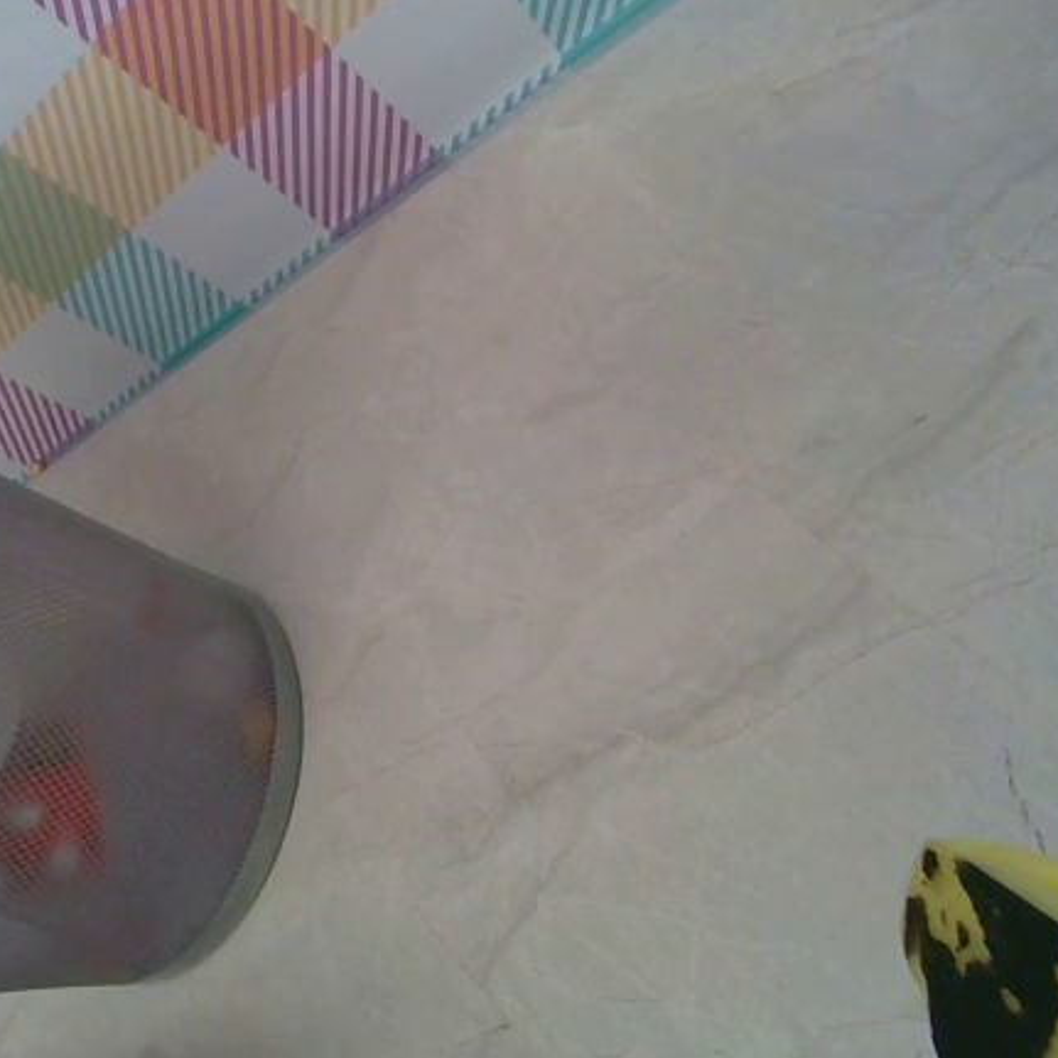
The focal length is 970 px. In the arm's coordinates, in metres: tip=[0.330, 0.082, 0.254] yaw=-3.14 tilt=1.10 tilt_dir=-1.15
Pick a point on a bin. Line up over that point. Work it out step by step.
Bin: pixel (101, 774)
Going straight down, the gripper lands at: (989, 983)
Error right in the picture ~ -0.280 m
Error up in the picture ~ 0.083 m
Picture right, in the arm's axes = (cos(yaw), sin(yaw)) = (cos(-3.14), sin(-3.14)) = (-1.000, -0.002)
Picture up, in the arm's axes = (-sin(yaw), cos(yaw)) = (0.002, -1.000)
Move = error right * picture right + error up * picture up = -0.280 * (-1.000, -0.002) + 0.083 * (0.002, -1.000) = (0.280, -0.082) m
Target = tip + move = (0.330, 0.082) + (0.280, -0.082) = (0.610, 0.000) m
Length of the move = sqrt(0.280**2 + (-0.082)**2) = 0.292 m
Lined up before the move (within 0.02 m)? 0.292 >= 0.02, so no
